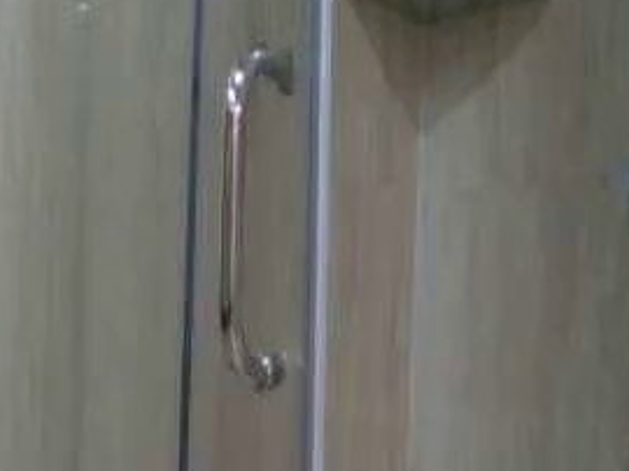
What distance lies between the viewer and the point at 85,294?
0.569 metres

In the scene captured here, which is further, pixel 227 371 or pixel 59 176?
pixel 59 176

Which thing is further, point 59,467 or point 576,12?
point 576,12

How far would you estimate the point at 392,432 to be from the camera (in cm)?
130.4

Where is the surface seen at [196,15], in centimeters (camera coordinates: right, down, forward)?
(-8.0, -10.9, 49.7)

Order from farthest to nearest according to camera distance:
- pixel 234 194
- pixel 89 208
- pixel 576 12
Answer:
1. pixel 576 12
2. pixel 89 208
3. pixel 234 194

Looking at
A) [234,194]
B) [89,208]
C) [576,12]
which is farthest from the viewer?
[576,12]

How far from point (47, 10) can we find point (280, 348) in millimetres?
330

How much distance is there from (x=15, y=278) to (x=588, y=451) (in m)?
0.837

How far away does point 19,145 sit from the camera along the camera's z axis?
65.8 cm

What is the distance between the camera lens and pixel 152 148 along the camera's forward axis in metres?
0.520

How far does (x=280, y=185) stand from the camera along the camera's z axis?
18.47 inches

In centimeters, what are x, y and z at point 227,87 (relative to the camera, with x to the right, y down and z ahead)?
(-5.7, -7.0, 47.4)

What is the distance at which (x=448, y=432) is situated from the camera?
127.9 cm

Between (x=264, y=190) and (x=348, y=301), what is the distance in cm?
75.7

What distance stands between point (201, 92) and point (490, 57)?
889mm

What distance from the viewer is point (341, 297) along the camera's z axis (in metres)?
1.196

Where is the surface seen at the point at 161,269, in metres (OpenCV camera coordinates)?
(-0.105, 0.016, 0.505)

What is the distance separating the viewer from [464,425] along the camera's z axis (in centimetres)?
126.0

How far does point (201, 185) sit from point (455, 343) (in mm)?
871

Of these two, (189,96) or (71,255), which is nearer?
(189,96)

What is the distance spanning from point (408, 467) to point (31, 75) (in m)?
0.877

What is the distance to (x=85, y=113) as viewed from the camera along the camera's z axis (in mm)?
584
